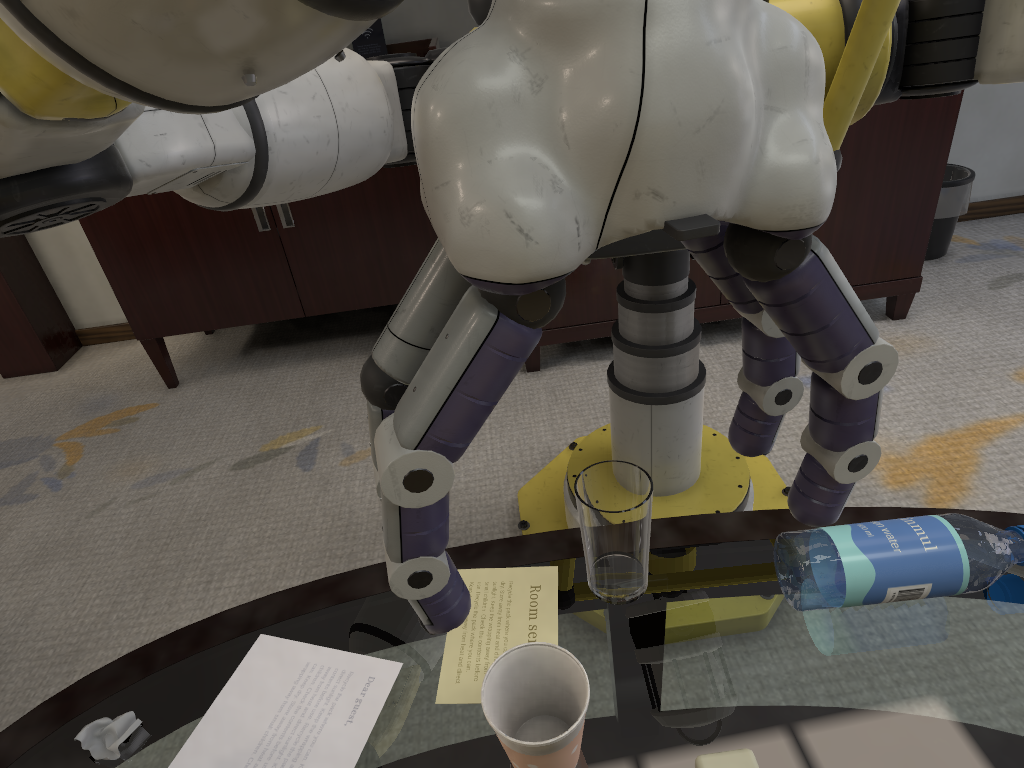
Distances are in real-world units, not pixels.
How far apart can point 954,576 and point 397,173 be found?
5.337 feet

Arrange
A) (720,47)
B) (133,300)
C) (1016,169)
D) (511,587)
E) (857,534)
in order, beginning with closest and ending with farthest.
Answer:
1. (720,47)
2. (857,534)
3. (511,587)
4. (133,300)
5. (1016,169)

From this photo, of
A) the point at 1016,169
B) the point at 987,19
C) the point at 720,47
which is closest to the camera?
the point at 720,47

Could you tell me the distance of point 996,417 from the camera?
1525mm

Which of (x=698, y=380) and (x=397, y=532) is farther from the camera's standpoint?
(x=698, y=380)

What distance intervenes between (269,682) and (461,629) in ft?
0.560

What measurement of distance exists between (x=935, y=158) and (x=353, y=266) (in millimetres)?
1611

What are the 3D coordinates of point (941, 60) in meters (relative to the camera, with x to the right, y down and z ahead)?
(0.533, -0.401, 0.804)

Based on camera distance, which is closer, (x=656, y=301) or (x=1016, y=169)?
(x=656, y=301)

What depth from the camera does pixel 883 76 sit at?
782 millimetres

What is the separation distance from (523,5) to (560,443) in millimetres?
1473

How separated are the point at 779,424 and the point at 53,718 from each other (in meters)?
0.637

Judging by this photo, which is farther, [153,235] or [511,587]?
[153,235]

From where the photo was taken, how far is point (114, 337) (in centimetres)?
247.9

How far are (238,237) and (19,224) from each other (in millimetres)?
1527

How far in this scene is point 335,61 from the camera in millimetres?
676

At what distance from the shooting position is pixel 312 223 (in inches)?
73.15

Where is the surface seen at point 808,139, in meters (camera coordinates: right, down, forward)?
(0.097, -0.080, 0.213)

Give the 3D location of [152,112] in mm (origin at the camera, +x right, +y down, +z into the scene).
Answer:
(-277, -209, 499)

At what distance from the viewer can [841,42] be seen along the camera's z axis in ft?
2.497

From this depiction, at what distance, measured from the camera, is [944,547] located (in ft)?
1.723

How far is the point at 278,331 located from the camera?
7.865 feet

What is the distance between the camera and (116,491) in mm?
1688
